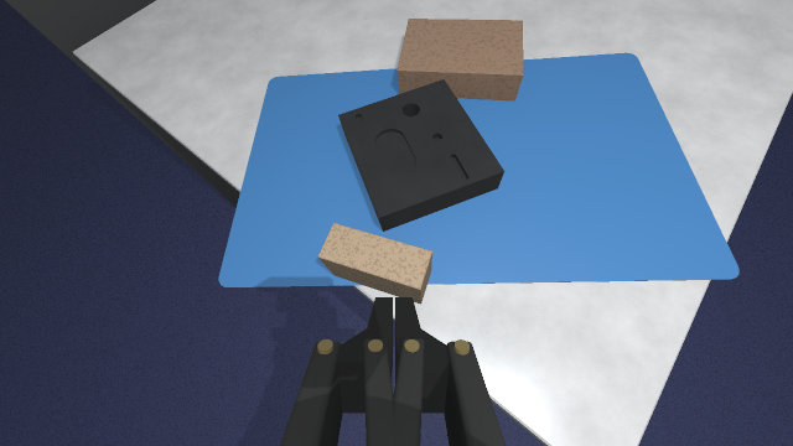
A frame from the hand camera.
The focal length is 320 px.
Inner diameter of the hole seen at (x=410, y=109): 0.022 meters
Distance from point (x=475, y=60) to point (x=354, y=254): 0.300 meters
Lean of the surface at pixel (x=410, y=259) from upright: 90 deg
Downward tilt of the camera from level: 64 deg
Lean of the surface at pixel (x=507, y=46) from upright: 90 deg
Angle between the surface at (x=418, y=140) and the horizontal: 0 deg
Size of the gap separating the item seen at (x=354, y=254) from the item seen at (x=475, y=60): 0.233 meters
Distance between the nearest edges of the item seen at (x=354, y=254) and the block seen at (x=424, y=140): 0.028 meters
